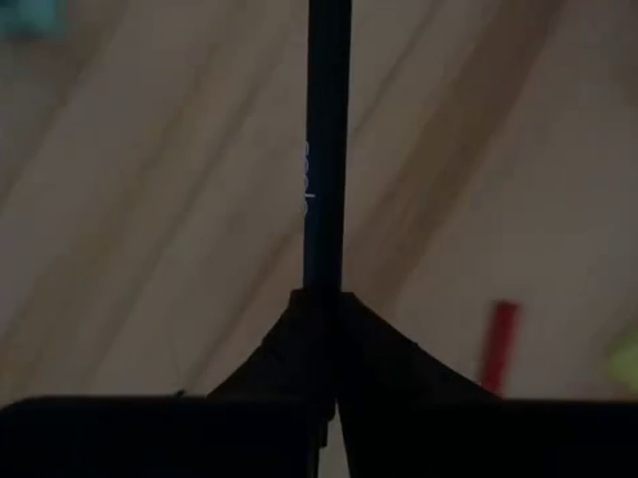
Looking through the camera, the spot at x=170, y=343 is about 15.7 centimeters away.
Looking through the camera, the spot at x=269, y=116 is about 16.1 centimeters away.
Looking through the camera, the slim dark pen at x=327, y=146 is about 9.9 centimeters away.
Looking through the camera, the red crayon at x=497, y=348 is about 18.3 centimeters away.
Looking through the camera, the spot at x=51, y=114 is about 14.6 centimeters away.
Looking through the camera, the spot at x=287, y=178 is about 16.3 centimeters away.
